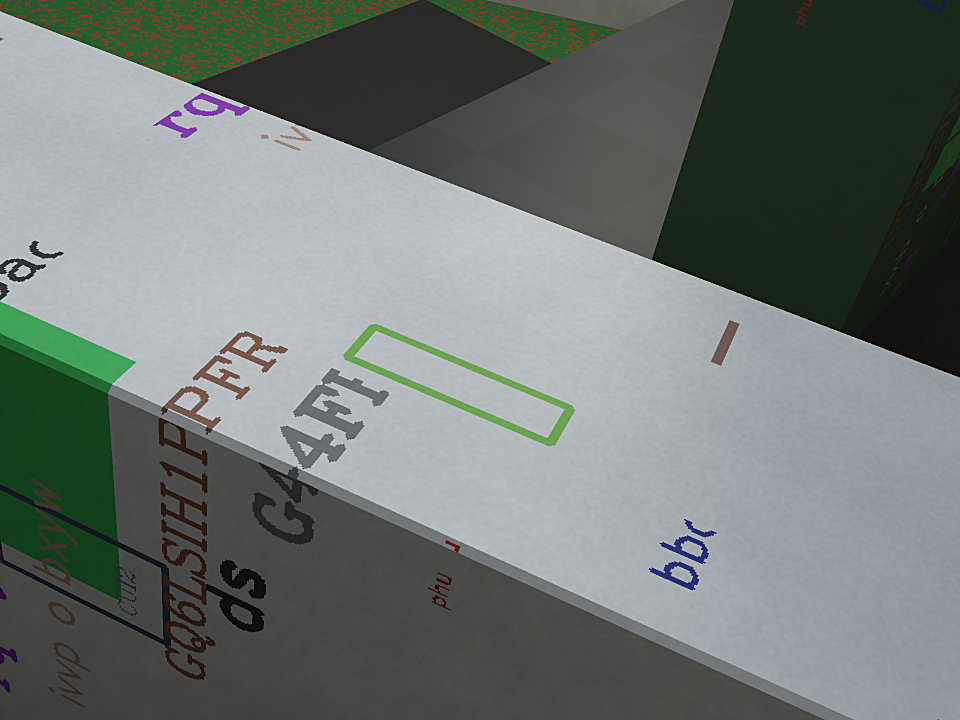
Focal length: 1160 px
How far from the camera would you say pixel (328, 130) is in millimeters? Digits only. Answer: 1724
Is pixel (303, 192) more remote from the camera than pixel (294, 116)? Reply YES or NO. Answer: NO
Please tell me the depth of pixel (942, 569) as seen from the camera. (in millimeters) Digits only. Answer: 125
